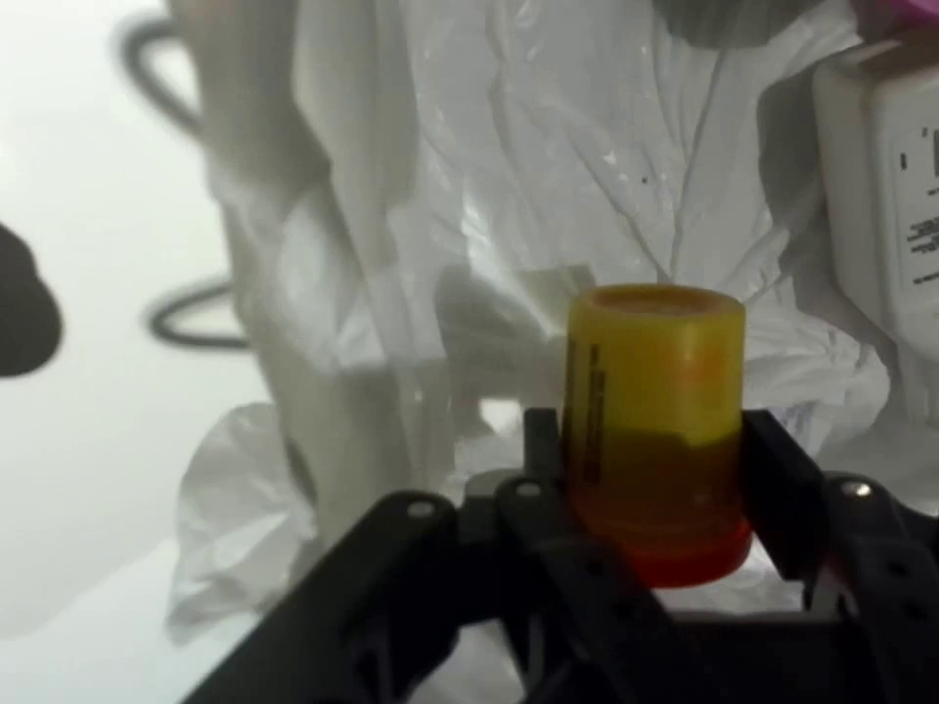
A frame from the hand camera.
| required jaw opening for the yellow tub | 36 mm |
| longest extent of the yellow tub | 62 mm |
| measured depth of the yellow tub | 136 mm |
